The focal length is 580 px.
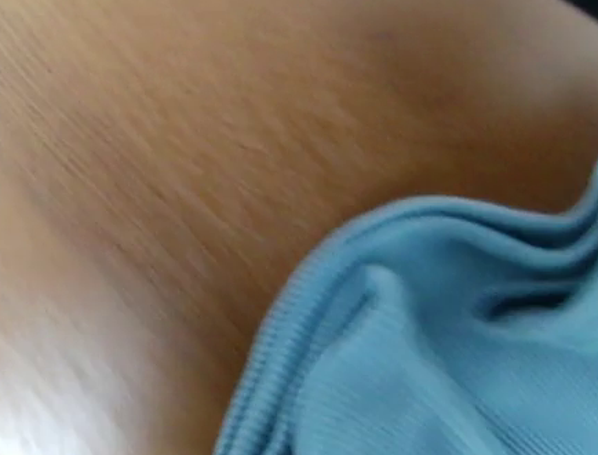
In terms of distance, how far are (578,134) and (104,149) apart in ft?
0.368

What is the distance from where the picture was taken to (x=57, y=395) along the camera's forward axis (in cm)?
11.1

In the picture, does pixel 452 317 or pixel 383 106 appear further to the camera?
pixel 383 106

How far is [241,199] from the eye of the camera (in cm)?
11.8

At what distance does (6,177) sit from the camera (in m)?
0.111

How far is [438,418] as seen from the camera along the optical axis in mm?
91

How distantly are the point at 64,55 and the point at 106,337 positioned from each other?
60 mm

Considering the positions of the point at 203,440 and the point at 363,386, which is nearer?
the point at 363,386

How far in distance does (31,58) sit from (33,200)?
0.031 meters

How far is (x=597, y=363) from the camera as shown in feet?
0.319

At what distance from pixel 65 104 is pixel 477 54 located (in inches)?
3.67

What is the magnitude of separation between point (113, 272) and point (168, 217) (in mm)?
16

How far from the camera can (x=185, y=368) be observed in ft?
0.380

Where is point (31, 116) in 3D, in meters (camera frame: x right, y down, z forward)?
(-0.056, -0.024, 0.112)

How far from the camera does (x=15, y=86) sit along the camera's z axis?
11.1 centimetres

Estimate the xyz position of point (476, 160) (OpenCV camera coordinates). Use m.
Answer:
(0.040, -0.015, 0.127)

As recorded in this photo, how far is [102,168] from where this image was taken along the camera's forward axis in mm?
114

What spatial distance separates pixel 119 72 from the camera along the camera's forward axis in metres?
0.115

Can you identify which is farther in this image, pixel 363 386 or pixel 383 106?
pixel 383 106

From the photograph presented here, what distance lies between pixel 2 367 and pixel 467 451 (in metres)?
0.095

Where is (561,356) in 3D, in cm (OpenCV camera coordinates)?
(4.9, 2.3, 9.7)
